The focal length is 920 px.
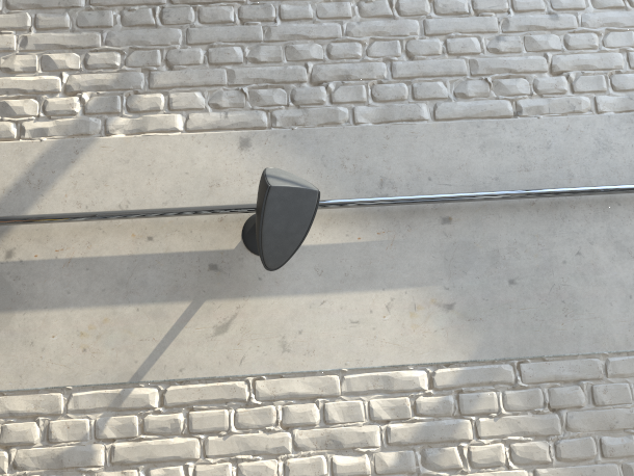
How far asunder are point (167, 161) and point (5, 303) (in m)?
0.65

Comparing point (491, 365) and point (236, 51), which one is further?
point (236, 51)

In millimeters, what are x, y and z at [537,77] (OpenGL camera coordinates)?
(746, 542, -3078)

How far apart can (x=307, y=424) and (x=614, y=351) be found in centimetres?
97

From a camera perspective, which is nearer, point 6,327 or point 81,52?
point 6,327

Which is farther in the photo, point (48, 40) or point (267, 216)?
point (48, 40)

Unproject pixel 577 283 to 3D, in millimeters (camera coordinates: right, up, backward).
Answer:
(816, -140, -2909)

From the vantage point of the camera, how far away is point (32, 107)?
295cm

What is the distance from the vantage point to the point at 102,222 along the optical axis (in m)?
2.87

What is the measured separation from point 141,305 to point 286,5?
1.11 m

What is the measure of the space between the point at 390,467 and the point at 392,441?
0.24 feet

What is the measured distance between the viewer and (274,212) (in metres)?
2.61

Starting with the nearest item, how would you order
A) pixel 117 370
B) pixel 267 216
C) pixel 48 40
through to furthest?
pixel 267 216
pixel 117 370
pixel 48 40

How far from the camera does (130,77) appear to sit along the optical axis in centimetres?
299

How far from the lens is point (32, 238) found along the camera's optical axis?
2.85 m

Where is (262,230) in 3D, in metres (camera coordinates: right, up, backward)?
(-0.16, 0.02, -2.62)

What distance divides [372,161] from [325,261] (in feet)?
1.19

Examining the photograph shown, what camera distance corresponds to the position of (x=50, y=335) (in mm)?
2781

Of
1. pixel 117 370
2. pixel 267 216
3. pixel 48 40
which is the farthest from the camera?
pixel 48 40

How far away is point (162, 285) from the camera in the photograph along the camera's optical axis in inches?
112

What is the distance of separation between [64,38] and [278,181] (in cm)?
97

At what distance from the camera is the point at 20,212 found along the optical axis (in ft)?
9.39

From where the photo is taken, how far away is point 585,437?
281cm
